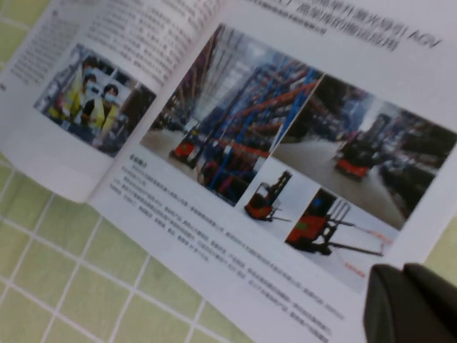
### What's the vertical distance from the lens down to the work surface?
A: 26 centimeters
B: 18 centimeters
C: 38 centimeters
A: 26 centimeters

